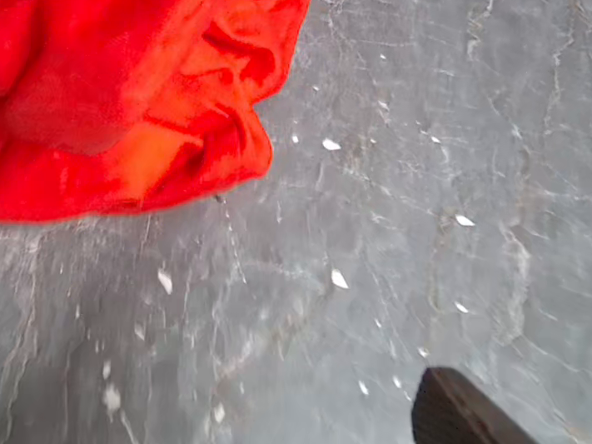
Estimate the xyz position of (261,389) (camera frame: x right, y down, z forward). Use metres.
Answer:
(-0.013, 0.047, 0.190)

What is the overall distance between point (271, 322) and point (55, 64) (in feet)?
0.37

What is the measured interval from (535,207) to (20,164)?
19.8 centimetres

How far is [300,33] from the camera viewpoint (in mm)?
248

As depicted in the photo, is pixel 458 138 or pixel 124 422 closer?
pixel 124 422

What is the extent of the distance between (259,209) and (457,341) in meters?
0.08

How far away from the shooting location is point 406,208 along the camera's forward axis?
23.2cm

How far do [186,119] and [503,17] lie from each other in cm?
18.4

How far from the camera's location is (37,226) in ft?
0.60

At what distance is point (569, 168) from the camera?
26.3 cm

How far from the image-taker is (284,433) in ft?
0.62

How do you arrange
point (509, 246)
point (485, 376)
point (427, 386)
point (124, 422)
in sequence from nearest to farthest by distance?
point (427, 386) < point (124, 422) < point (485, 376) < point (509, 246)

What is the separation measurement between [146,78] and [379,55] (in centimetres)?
16.0

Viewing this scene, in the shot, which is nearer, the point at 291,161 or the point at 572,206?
the point at 291,161

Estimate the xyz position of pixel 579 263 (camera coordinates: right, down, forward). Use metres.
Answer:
(0.103, 0.011, 0.246)

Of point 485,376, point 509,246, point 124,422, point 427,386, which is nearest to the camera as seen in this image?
point 427,386

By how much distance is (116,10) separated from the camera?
0.362 feet

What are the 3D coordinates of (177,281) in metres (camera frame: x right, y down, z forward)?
(-0.041, 0.018, 0.192)

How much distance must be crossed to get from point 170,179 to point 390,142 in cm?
9.7

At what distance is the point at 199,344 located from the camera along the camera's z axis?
0.616ft

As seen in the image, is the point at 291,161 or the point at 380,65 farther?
the point at 380,65

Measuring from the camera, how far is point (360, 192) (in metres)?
0.23

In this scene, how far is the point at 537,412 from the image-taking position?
0.22 meters
